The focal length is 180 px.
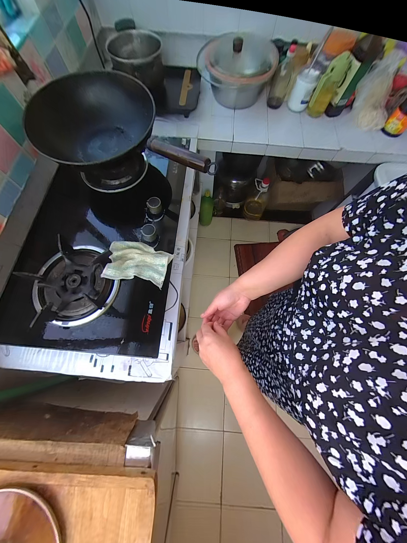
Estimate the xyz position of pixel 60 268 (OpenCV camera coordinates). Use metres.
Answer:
(-0.376, -0.007, 0.483)

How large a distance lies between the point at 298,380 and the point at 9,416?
0.617 meters

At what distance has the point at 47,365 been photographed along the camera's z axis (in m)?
0.490

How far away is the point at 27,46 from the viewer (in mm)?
525

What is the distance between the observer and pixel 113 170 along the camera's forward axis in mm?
532

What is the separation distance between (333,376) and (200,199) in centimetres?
116.0

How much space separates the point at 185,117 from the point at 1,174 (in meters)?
0.751

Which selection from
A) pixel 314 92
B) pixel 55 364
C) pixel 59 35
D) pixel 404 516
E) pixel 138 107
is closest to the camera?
pixel 404 516

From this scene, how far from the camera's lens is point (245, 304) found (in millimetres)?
421

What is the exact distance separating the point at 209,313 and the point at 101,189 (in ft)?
1.678

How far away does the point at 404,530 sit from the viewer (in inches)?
5.30

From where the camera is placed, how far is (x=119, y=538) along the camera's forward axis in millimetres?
305

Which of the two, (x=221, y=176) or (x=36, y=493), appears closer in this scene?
(x=36, y=493)

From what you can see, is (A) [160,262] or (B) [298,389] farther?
(A) [160,262]

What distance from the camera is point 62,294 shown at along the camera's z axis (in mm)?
454

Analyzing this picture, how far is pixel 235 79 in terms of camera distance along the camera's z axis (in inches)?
29.35

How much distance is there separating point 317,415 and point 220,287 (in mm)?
1189

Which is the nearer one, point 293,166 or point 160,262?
point 160,262

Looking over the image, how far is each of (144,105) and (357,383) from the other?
30.06 inches

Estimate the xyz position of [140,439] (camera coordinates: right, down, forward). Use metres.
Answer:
(-0.134, 0.358, 0.393)

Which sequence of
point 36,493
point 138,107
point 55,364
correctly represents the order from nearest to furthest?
1. point 36,493
2. point 55,364
3. point 138,107

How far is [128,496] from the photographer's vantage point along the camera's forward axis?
321 mm

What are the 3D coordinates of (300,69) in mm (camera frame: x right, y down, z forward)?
(399, -835, 760)
